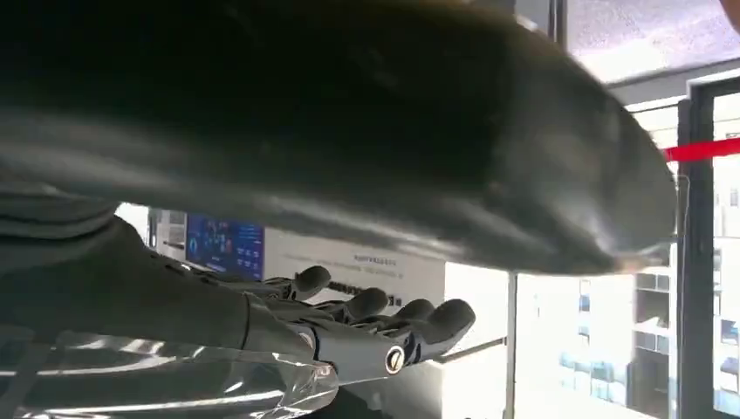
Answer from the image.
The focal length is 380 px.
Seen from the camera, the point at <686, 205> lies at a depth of 2.5 m.
